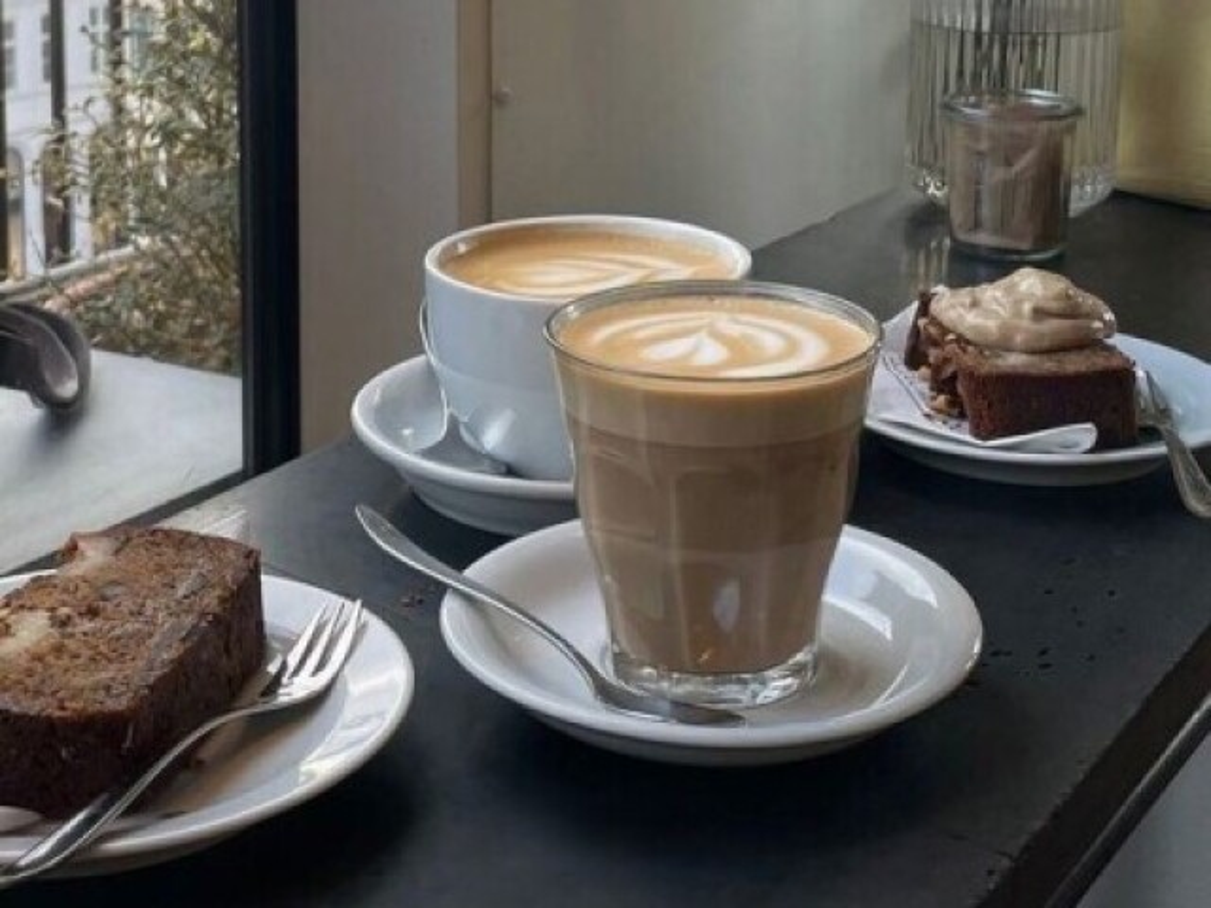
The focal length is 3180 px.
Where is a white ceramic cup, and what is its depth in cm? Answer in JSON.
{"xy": [517, 347], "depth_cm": 99.6}
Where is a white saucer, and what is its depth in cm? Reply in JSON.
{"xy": [850, 691], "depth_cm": 88.5}
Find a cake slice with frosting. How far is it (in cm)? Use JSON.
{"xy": [1024, 358], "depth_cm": 109.4}
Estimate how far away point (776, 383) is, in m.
0.858
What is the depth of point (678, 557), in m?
0.880
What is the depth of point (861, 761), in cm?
85.9
